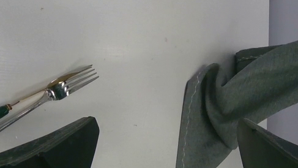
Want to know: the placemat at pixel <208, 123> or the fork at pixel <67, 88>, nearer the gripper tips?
The fork
